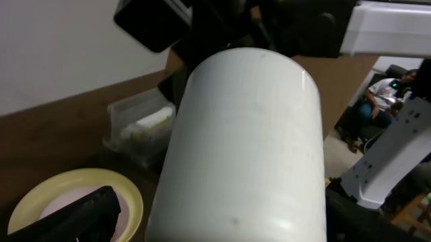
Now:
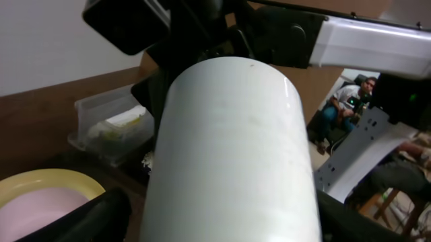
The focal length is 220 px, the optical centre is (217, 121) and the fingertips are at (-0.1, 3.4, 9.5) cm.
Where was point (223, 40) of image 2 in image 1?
[244, 33]
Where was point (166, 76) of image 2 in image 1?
[188, 71]
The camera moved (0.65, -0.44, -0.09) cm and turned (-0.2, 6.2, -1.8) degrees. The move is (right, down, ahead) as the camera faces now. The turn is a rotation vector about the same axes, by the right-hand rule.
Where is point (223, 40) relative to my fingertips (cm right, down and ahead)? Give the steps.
Same point in image 1: (244, 33)
Lens distortion: small
With the camera's turn undone = (244, 33) rotated by (0.2, -6.2, 1.8) degrees = (223, 33)
Shift in y = 33 - 40 = -7 px, too small to triangulate
Depth by eye ≈ 16.9 cm
Right of the camera = (x - centre x) * depth / focal length = (223 - 217) * 16.9 / 220 = 0.5 cm
Down from the camera = (y - centre y) * depth / focal length = (40 - 121) * 16.9 / 220 = -6.2 cm
Offset = (right, down, depth) - fingertips = (0.5, -6.2, 16.9) - (-0.1, 3.4, 9.5) = (0.6, -9.6, 7.4) cm
Between the fingers? no
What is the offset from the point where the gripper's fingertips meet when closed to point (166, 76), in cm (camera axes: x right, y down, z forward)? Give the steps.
Same point in image 1: (188, 71)
Lens distortion: small
With the camera's turn undone = (188, 71) rotated by (0.2, -6.2, 1.8) degrees = (165, 68)
Shift in y = 68 - 76 = -8 px, too small to triangulate
Depth by eye ≈ 15.7 cm
Right of the camera = (x - centre x) * depth / focal length = (166 - 217) * 15.7 / 220 = -3.6 cm
Down from the camera = (y - centre y) * depth / focal length = (76 - 121) * 15.7 / 220 = -3.2 cm
Offset = (right, down, depth) - fingertips = (-3.6, -3.2, 15.7) - (-0.1, 3.4, 9.5) = (-3.5, -6.6, 6.2) cm
Between the fingers? no
